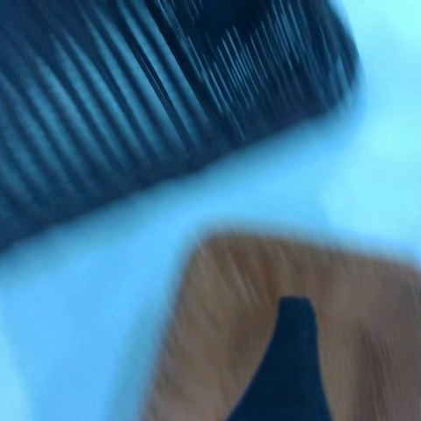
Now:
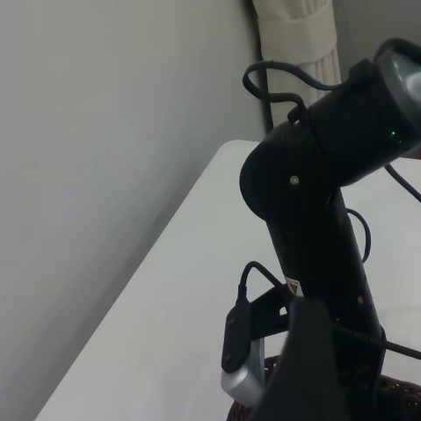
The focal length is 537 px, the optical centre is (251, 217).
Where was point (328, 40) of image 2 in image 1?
out of view
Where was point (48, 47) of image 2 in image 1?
out of view
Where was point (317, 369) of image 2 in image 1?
on the gripper
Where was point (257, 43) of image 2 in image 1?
out of view
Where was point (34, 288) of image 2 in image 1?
out of view
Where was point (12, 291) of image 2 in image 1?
out of view
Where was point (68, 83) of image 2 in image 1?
out of view
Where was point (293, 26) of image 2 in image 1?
out of view
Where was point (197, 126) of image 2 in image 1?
out of view
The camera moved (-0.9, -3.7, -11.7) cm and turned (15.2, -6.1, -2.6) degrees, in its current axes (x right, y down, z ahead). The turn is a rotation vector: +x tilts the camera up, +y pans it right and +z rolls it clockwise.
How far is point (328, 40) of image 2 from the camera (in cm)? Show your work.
Same point in image 1: out of view, so can't triangulate
Depth ≈ 111.8 cm
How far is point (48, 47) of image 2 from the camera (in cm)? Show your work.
Same point in image 1: out of view, so can't triangulate
Depth ≈ 62.3 cm
